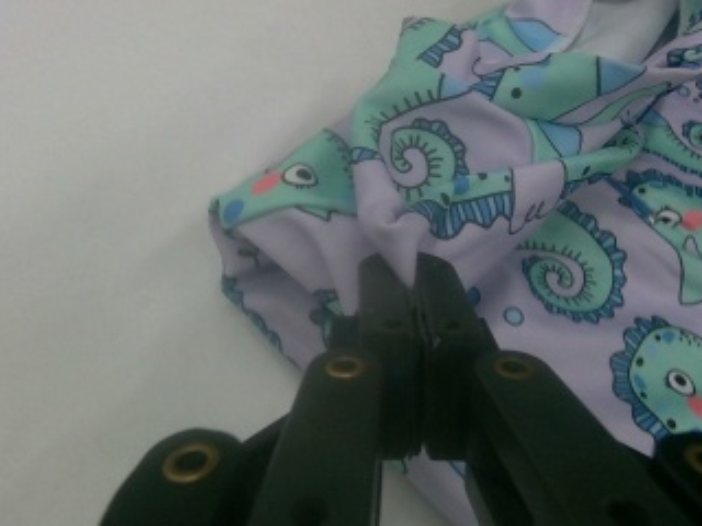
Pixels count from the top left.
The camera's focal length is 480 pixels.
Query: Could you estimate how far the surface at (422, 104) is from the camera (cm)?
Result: 14.5 cm
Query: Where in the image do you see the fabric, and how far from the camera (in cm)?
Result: (406, 235), 10.8 cm
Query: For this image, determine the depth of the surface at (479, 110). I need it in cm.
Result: 15.2 cm
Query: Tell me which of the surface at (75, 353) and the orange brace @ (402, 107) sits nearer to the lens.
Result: No orange brace in view
